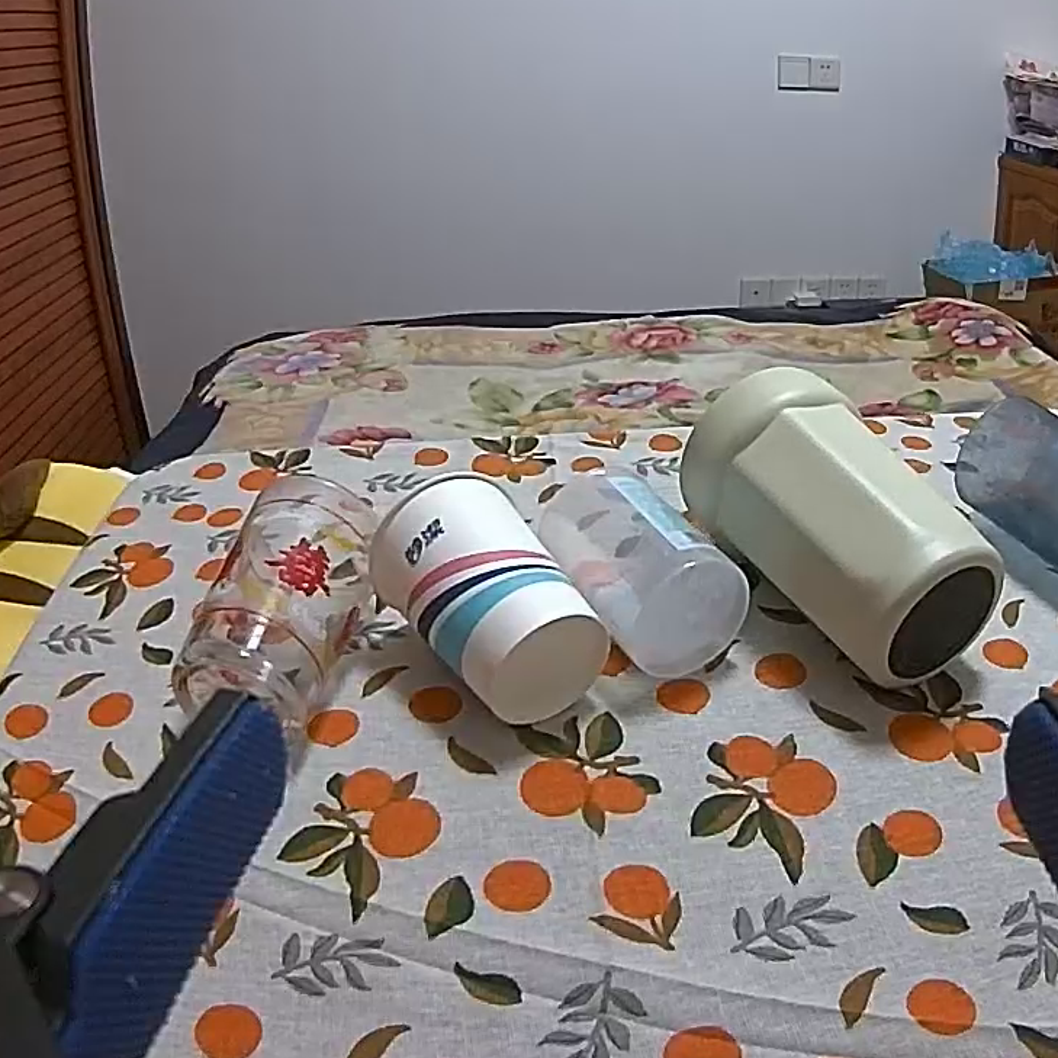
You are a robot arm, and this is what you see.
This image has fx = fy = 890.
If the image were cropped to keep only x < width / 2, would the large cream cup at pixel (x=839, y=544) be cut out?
Yes.
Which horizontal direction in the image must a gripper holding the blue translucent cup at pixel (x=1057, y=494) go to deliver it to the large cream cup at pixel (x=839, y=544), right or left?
Left.
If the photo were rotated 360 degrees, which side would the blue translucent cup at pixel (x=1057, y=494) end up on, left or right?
Right.
